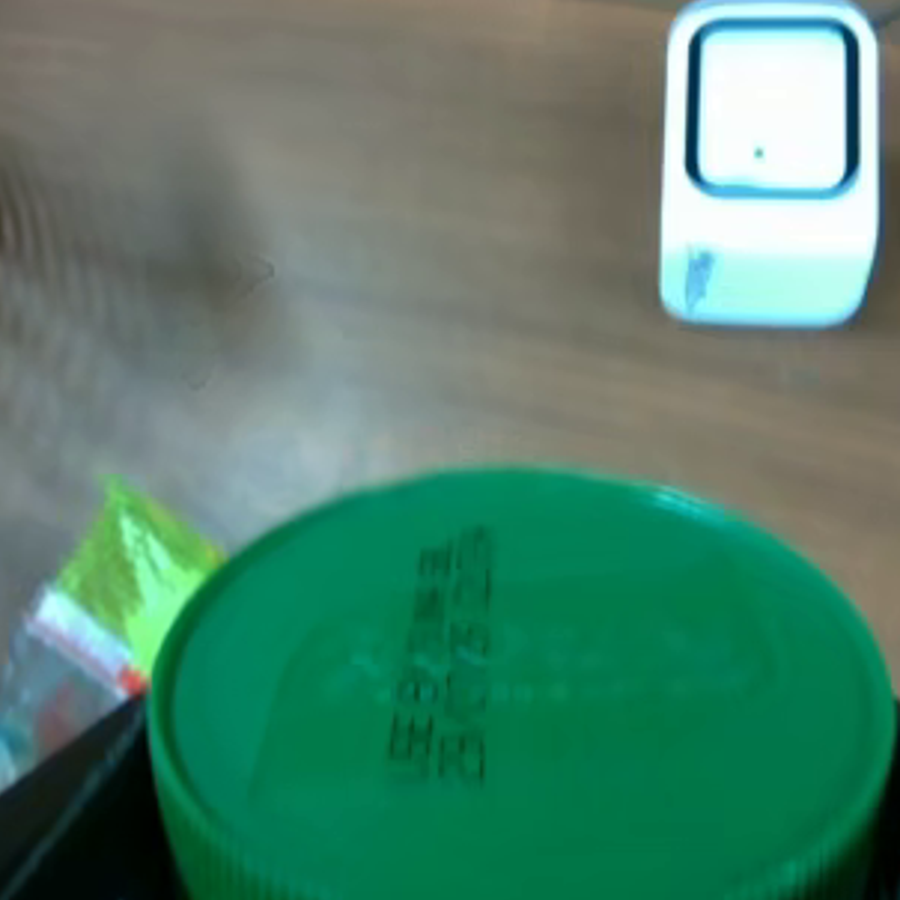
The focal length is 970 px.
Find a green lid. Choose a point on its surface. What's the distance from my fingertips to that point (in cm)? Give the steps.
Where the fingertips would meet: at (522, 742), depth ≈ 9.5 cm
Green lid: at (523, 689), depth ≈ 7.9 cm
Forward = object depth − fingertip depth = 7.9 − 9.5 = -1.6 cm
Right of the fingertips ≈ 0.0 cm
Down from the fingertips ≈ -1.0 cm
Total distance = √(forward² + right² + down²) = √((-1.6)² + 0.0² + (-1.0)²) = 1.9 cm
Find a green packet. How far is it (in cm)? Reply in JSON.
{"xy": [87, 642], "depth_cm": 37.3}
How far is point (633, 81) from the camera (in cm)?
53.1
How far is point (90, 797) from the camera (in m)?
0.071
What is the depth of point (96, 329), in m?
0.486
